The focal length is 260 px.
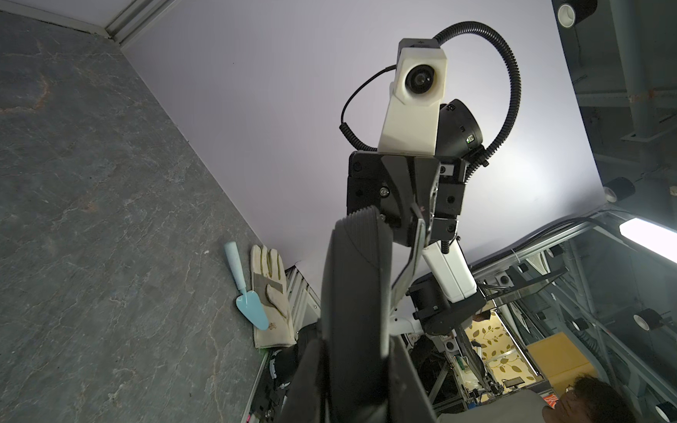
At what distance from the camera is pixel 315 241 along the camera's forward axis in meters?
0.82

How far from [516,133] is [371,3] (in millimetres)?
484

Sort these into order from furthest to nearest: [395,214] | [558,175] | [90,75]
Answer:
[558,175], [90,75], [395,214]

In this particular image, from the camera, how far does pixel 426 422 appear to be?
0.06 meters

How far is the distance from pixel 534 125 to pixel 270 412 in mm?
851

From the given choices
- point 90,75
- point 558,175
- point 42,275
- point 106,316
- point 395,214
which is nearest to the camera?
point 395,214

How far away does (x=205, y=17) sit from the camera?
62.8cm

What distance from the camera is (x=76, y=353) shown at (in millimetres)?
319

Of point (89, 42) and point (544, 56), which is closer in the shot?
point (89, 42)

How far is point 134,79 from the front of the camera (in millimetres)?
603

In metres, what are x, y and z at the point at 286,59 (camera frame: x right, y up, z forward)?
(-0.130, 0.358, 0.651)

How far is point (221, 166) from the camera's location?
28.67 inches

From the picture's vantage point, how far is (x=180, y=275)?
482 millimetres

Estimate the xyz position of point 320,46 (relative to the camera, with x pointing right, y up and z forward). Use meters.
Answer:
(-0.043, 0.383, 0.638)

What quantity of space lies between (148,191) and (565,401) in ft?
4.25

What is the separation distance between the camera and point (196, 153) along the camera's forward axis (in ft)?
2.34

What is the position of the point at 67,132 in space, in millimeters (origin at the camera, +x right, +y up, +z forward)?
(-423, 116, 419)

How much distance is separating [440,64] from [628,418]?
1.18 m

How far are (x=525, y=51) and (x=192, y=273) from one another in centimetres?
88.5

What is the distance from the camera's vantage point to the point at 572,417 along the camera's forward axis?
31.01 inches

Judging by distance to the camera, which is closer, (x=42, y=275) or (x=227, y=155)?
(x=42, y=275)

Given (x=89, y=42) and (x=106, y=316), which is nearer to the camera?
(x=106, y=316)

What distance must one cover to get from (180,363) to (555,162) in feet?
3.15
